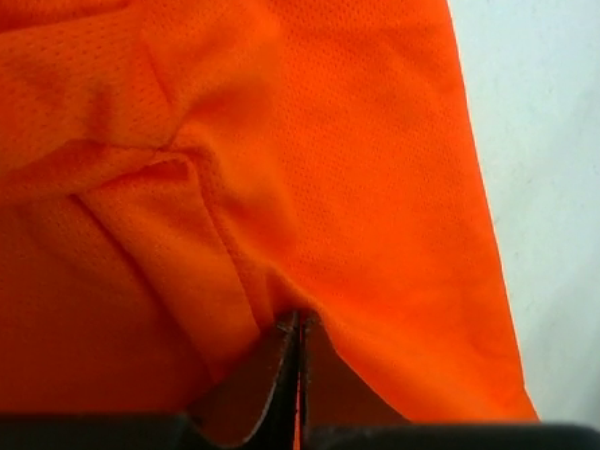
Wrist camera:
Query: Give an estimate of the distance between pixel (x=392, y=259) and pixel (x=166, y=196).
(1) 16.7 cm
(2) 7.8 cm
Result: (2)
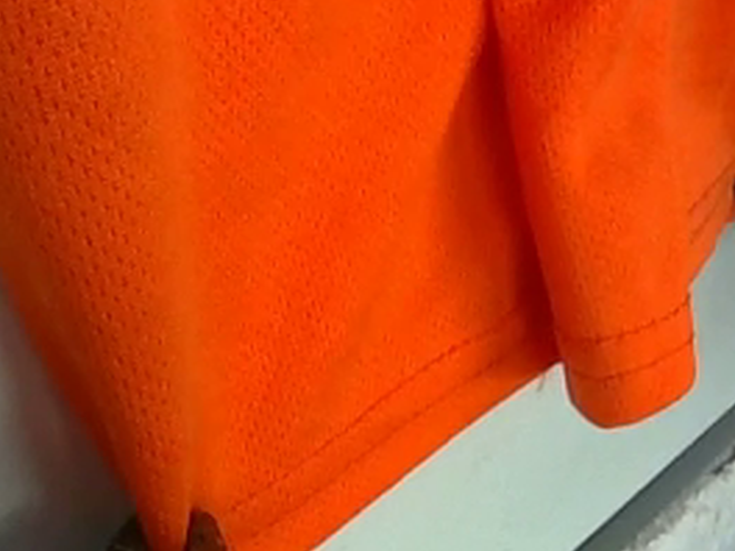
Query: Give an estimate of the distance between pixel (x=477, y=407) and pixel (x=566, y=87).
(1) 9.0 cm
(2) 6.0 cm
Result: (2)
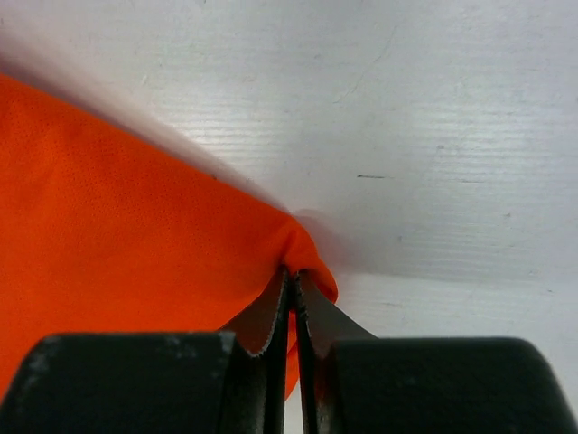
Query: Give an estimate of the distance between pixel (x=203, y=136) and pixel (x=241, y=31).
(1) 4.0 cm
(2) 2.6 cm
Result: (1)
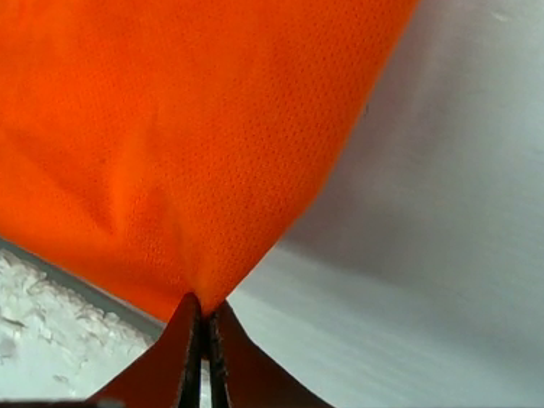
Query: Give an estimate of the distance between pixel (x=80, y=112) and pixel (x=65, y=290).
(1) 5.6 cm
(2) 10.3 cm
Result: (2)
